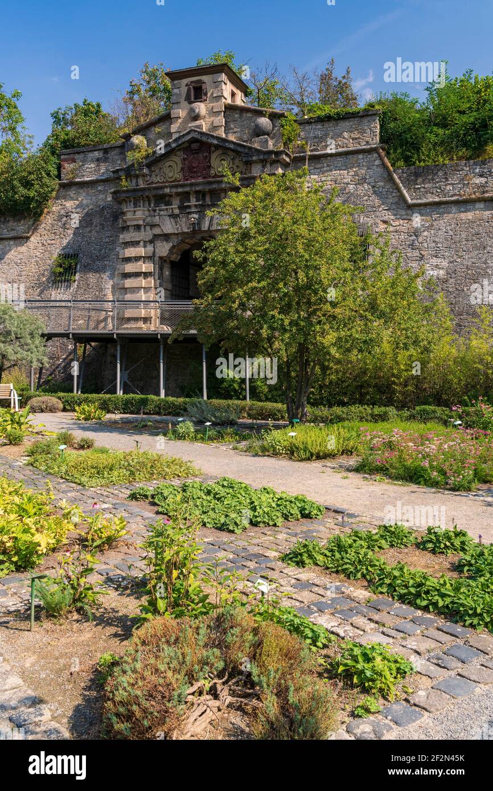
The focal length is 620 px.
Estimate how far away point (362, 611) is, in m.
4.441
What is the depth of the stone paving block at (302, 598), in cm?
465.2
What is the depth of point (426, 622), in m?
4.297
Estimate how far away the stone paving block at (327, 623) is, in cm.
423.8
